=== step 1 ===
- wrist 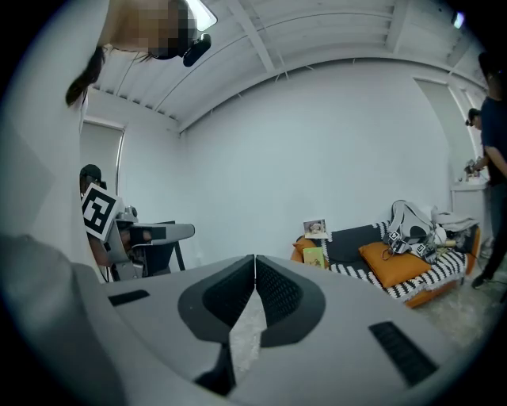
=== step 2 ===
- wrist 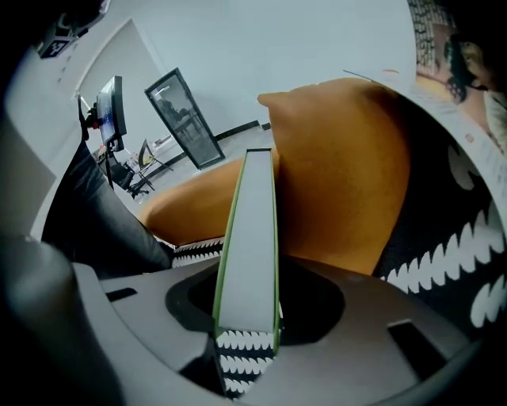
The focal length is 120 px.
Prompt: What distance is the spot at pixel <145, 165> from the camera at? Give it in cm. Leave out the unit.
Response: 187

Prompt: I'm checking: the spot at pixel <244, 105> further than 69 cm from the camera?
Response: yep

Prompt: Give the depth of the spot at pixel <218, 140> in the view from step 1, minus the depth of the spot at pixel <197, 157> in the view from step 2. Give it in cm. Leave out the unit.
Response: 32

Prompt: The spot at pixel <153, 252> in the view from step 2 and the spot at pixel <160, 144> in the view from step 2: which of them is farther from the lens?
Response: spot at pixel <160, 144> in the view from step 2

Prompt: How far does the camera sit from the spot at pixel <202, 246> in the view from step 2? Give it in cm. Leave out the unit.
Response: 35

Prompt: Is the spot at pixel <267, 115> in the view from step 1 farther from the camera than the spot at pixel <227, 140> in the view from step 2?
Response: nope

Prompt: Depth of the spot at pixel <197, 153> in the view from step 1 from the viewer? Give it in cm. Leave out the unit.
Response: 188

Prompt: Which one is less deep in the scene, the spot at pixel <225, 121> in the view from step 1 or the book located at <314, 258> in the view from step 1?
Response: book located at <314, 258> in the view from step 1

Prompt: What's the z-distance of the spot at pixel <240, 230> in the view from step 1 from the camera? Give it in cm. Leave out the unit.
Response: 154

